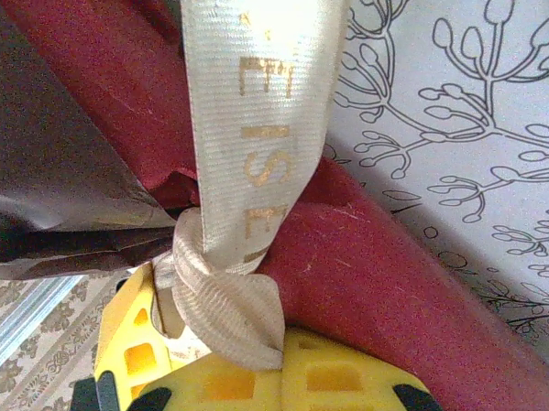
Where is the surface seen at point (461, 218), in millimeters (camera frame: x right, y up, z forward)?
(52, -4, 99)

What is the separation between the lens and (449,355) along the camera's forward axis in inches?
3.01

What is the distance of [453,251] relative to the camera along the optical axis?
4.42 inches

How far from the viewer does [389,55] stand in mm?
74

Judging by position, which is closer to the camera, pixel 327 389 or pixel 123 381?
pixel 327 389

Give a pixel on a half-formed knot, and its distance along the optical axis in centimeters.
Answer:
(226, 311), 7.1 centimeters

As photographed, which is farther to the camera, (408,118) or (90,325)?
(90,325)

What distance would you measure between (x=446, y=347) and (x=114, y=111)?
0.271 ft

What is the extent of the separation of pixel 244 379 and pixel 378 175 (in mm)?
66

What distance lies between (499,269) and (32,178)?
122 millimetres

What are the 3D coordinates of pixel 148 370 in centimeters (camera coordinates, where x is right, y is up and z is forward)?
(-4.4, -5.8, 12.4)

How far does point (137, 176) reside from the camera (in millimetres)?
68

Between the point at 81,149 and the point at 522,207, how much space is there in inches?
3.83

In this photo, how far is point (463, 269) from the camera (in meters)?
0.12

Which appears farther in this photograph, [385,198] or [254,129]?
[385,198]

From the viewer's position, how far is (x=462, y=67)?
0.223 feet

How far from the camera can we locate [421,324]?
2.99 inches

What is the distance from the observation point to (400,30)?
0.227ft
